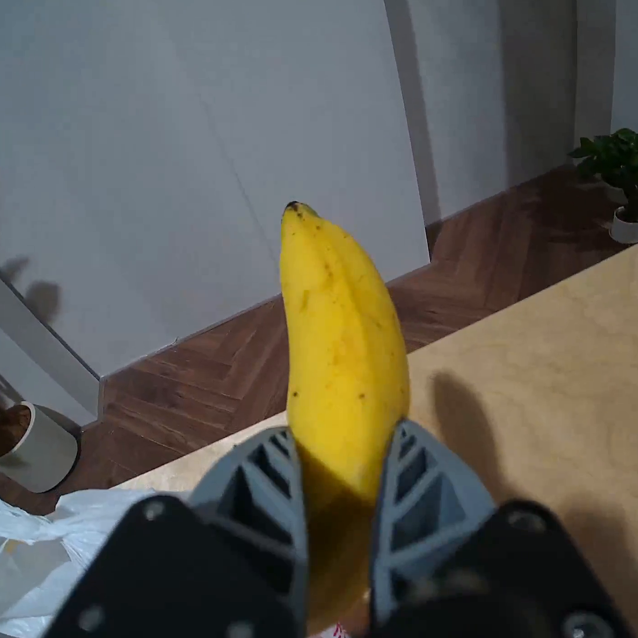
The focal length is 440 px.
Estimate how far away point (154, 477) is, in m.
0.347
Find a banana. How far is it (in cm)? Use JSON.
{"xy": [348, 396], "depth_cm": 11.0}
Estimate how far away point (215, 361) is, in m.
1.499
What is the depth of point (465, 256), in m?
1.537
